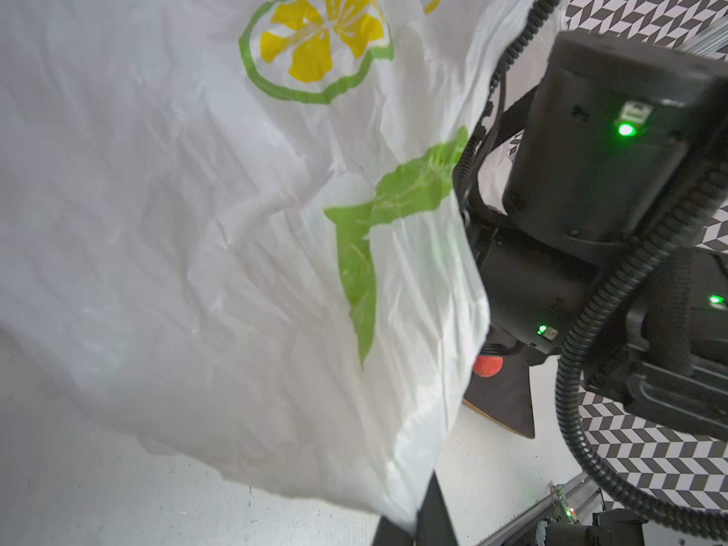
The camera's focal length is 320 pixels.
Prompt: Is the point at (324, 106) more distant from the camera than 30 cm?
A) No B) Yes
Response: A) No

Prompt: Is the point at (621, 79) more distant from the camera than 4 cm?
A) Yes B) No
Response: A) Yes

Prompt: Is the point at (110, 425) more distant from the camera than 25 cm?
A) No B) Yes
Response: A) No

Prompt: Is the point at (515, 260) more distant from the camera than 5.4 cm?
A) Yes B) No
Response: A) Yes

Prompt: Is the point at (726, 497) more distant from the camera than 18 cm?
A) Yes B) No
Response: A) Yes

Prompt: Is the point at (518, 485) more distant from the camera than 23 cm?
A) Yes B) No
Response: A) Yes

